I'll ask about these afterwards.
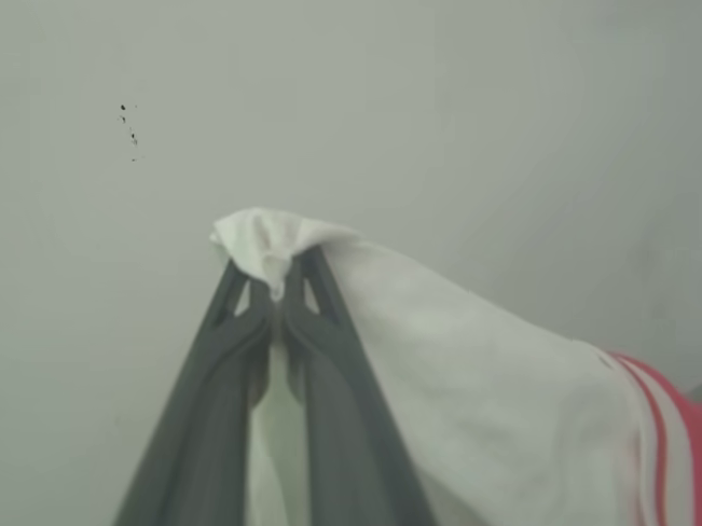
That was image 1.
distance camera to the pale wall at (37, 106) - 15.9 inches
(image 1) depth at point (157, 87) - 17.4 inches
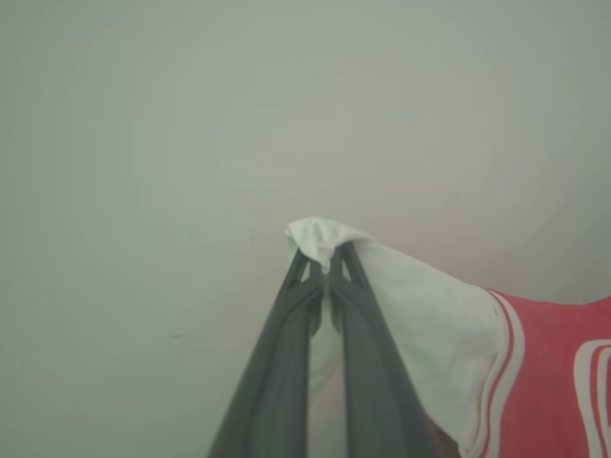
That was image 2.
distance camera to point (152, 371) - 15.3 inches
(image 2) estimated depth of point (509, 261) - 15.8 inches
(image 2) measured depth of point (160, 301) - 14.1 inches
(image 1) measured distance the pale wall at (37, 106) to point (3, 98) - 1.0 inches
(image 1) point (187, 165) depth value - 18.5 inches
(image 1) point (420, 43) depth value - 21.5 inches
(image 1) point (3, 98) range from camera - 15.4 inches
